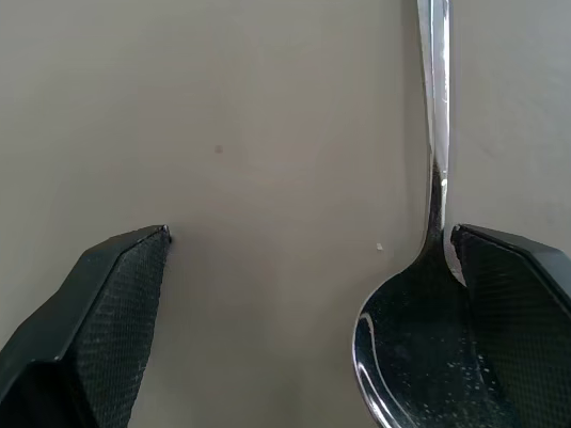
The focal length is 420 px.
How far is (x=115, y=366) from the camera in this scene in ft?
0.23

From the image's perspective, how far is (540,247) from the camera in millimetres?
77

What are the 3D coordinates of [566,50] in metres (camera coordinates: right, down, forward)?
(0.074, -0.043, 0.112)

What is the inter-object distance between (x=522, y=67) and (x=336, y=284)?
75mm

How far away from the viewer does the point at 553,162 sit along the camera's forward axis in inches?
4.23

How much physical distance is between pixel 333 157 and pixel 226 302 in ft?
0.15

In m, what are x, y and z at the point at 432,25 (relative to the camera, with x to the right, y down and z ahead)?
(0.039, -0.050, 0.112)

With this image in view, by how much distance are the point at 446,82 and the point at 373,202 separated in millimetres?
37

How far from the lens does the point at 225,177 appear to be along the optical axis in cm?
10.6

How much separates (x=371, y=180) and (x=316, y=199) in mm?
15

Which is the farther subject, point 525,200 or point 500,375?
point 525,200

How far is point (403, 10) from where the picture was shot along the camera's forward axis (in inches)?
4.39

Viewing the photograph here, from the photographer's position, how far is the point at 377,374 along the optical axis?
0.293 ft

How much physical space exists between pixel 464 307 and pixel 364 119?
5.1 centimetres

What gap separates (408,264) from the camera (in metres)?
0.10

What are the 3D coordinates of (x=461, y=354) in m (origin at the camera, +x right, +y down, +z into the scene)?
(0.037, 0.030, 0.089)

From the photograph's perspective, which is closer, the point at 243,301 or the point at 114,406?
the point at 114,406

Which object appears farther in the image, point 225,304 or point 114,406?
point 225,304

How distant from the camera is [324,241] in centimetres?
10.3

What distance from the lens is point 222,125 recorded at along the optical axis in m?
0.11
